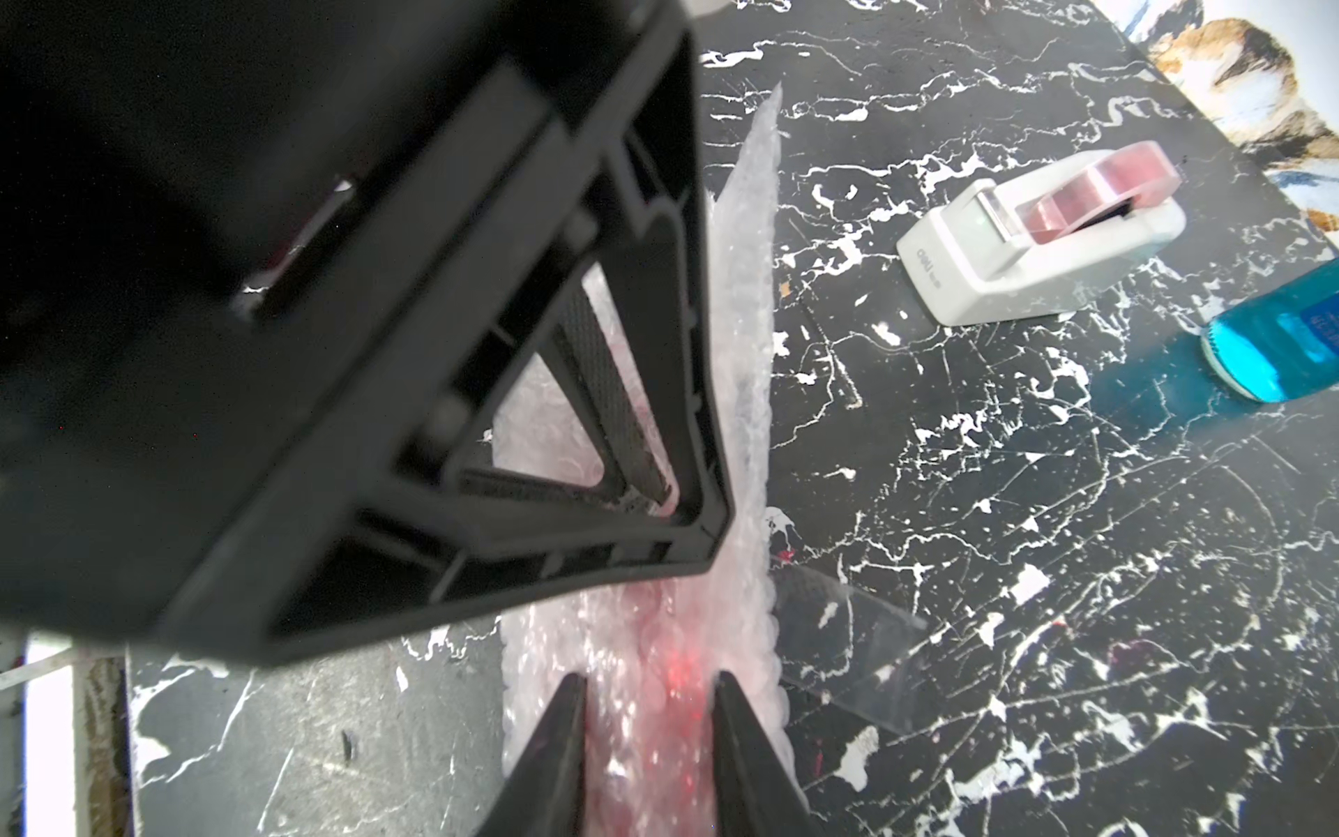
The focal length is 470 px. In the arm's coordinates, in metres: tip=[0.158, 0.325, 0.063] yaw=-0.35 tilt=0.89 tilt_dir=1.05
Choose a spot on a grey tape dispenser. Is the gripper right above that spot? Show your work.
Grey tape dispenser: pixel (1037, 238)
Going straight down, the gripper lands at: (618, 673)
Gap right in the picture ≈ 0.177 m
Gap up in the picture ≈ 0.163 m
Picture right, in the arm's axes = (cos(yaw), sin(yaw)) = (cos(-0.35), sin(-0.35)) = (0.939, -0.343)
Picture up, in the arm's axes = (-sin(yaw), cos(yaw)) = (0.343, 0.939)
Move = gap right × picture right + gap up × picture up = 0.177 × (0.939, -0.343) + 0.163 × (0.343, 0.939) = (0.222, 0.092) m
Target = tip + move = (0.158, 0.325) + (0.222, 0.092) = (0.380, 0.417) m
Length of the move = √(0.222² + 0.092²) = 0.240 m
Lined up (within 0.02 m)? 0.240 ≥ 0.02, so no
